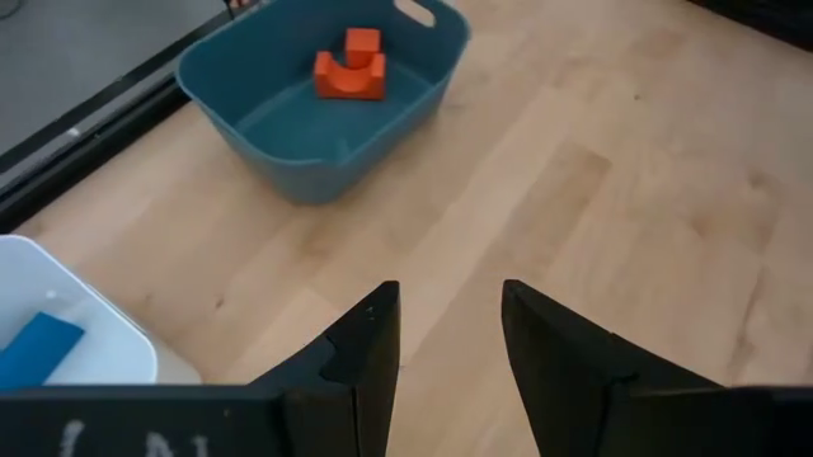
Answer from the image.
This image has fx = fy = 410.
Would a 200 mm advance along the gripper axis leave the fingertips short of the level of the blue block at (38, 349)? Reply YES or NO.
NO
If the blue block at (38, 349) were moved to the right, would it end up farther from the gripper? Reply YES or NO.
NO
From the white bin at (117, 356), is the gripper toward the left or right edge of the image?
right
Hey, if I nudge the gripper 92 mm forward, are the fingertips going to end up past the white bin at (117, 356)? Reply YES or NO.
NO
